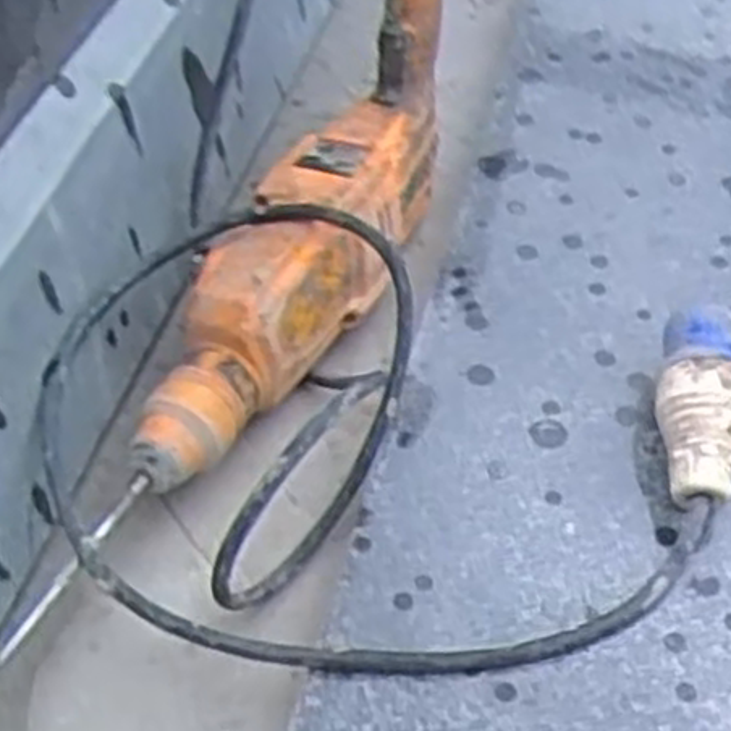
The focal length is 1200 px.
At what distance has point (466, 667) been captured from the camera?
0.54 meters

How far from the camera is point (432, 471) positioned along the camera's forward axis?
0.62 metres

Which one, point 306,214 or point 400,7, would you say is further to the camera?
point 400,7

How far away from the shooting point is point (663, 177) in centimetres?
79.8

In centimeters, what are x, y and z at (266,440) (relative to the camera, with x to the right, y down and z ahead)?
(-5.6, 4.2, 67.4)

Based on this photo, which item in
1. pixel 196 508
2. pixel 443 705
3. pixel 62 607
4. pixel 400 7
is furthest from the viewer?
pixel 400 7

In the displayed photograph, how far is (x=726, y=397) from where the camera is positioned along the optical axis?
602 millimetres

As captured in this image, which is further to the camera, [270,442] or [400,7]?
[400,7]

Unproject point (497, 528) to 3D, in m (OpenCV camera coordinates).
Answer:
(0.066, 0.081, 0.597)

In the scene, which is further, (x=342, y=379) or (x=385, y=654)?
(x=342, y=379)

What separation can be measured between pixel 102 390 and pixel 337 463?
0.14 meters

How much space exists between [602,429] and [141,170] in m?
0.30

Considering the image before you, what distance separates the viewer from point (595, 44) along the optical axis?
0.90 metres

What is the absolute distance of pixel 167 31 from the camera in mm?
738

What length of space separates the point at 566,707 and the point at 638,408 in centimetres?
19.2

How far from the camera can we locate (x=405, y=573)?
575 millimetres

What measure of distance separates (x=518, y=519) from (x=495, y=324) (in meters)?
0.14

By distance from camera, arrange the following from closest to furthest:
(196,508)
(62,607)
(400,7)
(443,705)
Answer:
1. (443,705)
2. (62,607)
3. (196,508)
4. (400,7)

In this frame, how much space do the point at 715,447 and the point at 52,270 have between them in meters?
0.34

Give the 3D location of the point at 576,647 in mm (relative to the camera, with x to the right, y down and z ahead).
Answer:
(97, 130, 548)

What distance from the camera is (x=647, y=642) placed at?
0.55m

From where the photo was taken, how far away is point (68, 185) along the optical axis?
624 millimetres

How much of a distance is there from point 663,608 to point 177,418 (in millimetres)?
257
